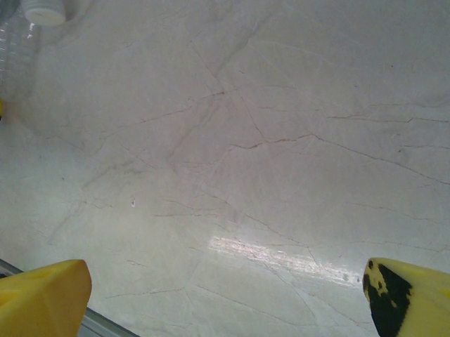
the white bottle cap @ (43, 10) height off gripper centerline, wrist view	Up: 0.095 meters.
the white bottle cap @ (43, 10) offset left or right	Left: 0.189 meters.
the white bottle cap @ (43, 10) depth from viewpoint	0.287 meters.
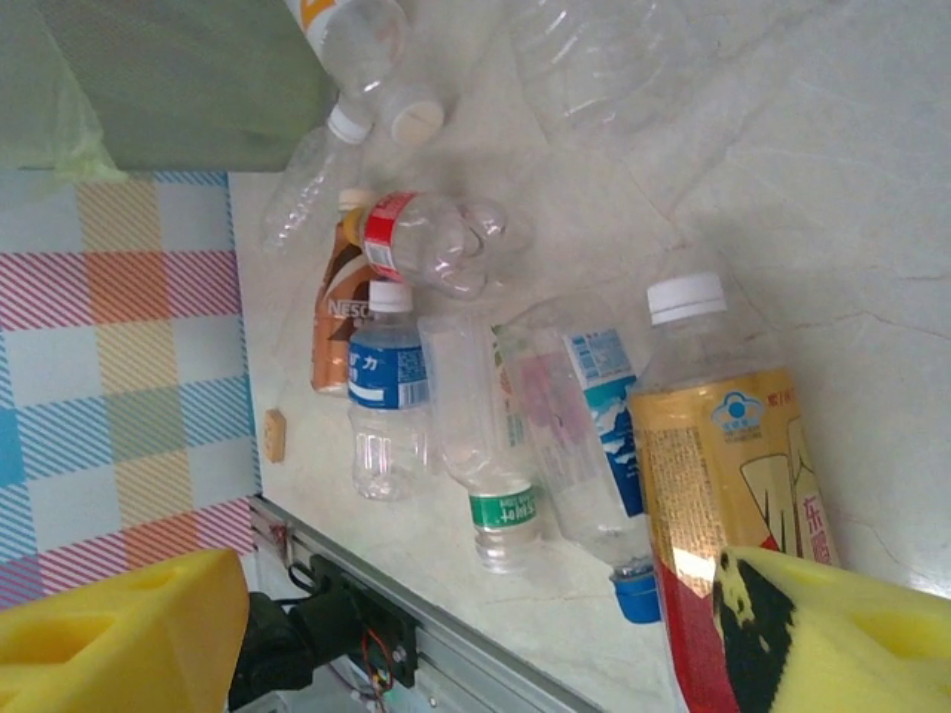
the gold-labelled bottle @ (728, 490) offset left or right	Right: 0.093 meters.
the gold-labelled bottle @ (728, 490) depth from viewpoint	0.213 meters.
